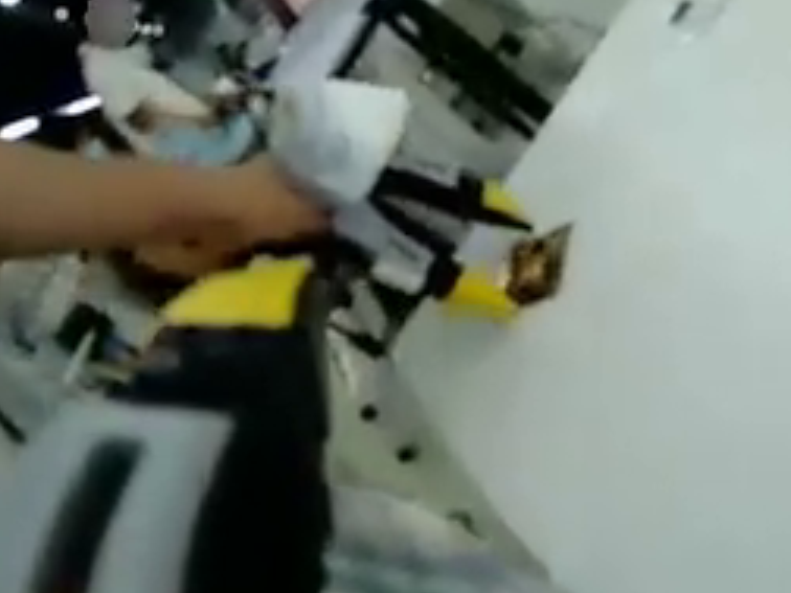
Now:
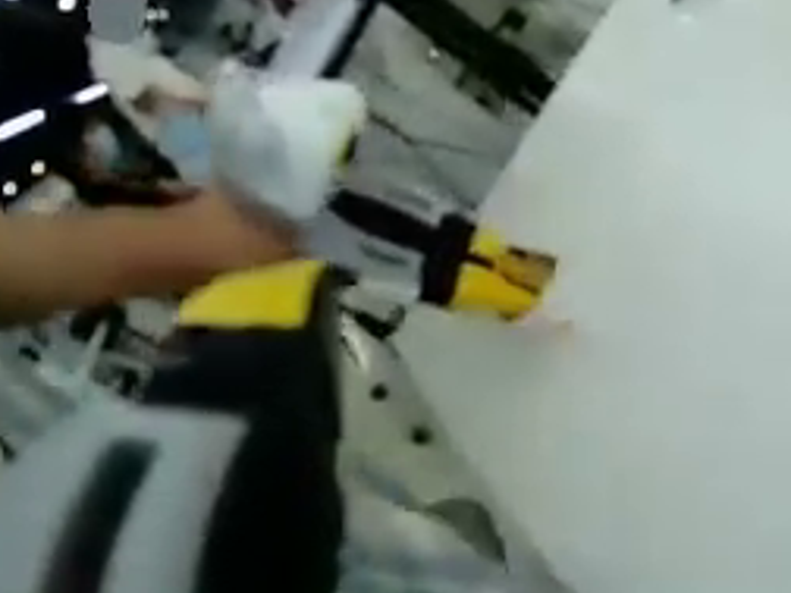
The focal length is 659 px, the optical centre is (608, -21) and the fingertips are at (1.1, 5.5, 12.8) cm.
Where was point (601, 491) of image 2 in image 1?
[598, 494]
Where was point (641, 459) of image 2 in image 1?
[640, 463]
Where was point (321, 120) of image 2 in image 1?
[372, 111]
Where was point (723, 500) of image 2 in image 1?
[721, 501]
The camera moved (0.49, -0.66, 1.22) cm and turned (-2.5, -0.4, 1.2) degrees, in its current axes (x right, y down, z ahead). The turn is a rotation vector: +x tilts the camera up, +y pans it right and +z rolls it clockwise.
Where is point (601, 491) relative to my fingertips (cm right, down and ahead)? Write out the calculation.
Match in image 1: (598, 494)
Lens distortion: large, but it mostly cancels out here
Without the rotation = (598, 494) rotated by (2.5, 0.4, -1.2) degrees = (613, 449)
Parallax in y = 449 - 491 = -42 px
Pixels from centre = 449 - (-21) = 470 px
Depth = (focal length · move down - pixels from centre · move ahead) / parallax = (659 · (-0.66) - 470 · 1.22) / (-42) = (-434.94 - 573.4) / (-42) = -1008.34 / (-42) = 24.0 cm
Right of the camera ≈ -0.3 cm
Down from the camera ≈ 24.1 cm
From the fingertips = (right, down, depth) - fingertips = (-0.3, 24.1, 24.0) - (1.1, 5.5, 12.8) = (-1.4, 18.6, 11.2) cm
Would the fingertips close on that exact spot? no
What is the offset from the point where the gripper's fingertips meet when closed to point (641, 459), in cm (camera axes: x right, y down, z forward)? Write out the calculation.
Match in image 1: (640, 463)
Lens distortion: large, but it mostly cancels out here
Without the rotation = (640, 463) rotated by (2.5, 0.4, -1.2) degrees = (653, 419)
Parallax in y = 419 - 459 = -40 px
Pixels from centre = 419 - (-21) = 440 px
Depth = (focal length · move down - pixels from centre · move ahead) / parallax = (659 · (-0.66) - 440 · 1.22) / (-40) = (-434.94 - 536.8) / (-40) = -971.74 / (-40) = 24.3 cm
Right of the camera ≈ 1.6 cm
Down from the camera ≈ 22.1 cm
From the fingertips = (right, down, depth) - fingertips = (1.6, 22.1, 24.3) - (1.1, 5.5, 12.8) = (0.5, 16.6, 11.5) cm
Would the fingertips close on that exact spot? no
